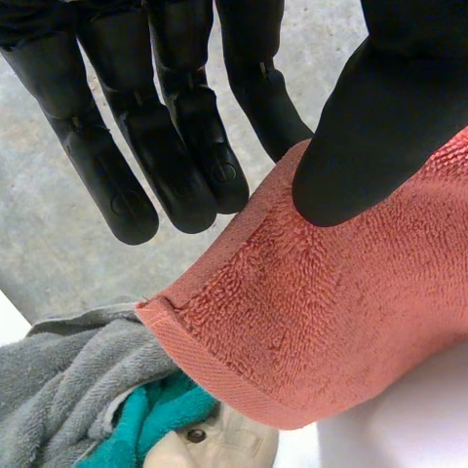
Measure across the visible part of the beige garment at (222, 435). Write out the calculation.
Actual size ~ 8.9 cm
Edges: (166, 435), (278, 435)
Size in the image = 278 - 166 = 112 px
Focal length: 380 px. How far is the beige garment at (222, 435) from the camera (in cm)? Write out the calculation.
Depth = focal length * actual size / size in the image = 380 * 8.9 / 112 = 30.2 cm
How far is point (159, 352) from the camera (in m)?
0.332
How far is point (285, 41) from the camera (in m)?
0.689
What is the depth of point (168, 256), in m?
0.693
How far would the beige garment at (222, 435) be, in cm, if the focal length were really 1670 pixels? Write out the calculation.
Depth = focal length * actual size / size in the image = 1670 * 8.9 / 112 = 132.7 cm
